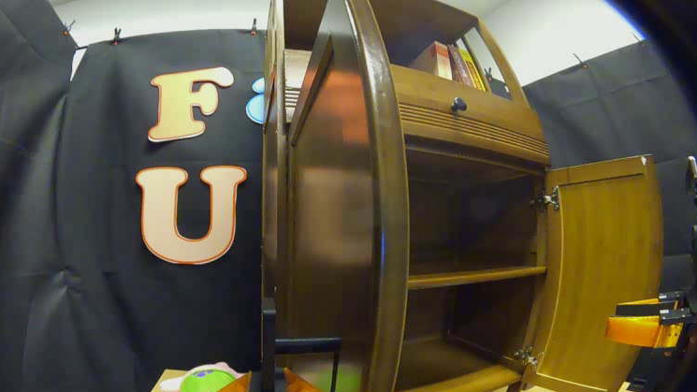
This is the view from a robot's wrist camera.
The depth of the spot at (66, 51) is 60.7 cm.
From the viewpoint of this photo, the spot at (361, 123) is 18.6 cm away.
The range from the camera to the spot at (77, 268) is 58.4 cm.
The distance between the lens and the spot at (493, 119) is 53.7 cm.
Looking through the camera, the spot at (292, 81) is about 40.5 cm away.
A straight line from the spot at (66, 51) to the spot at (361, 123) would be 121.5 cm long.
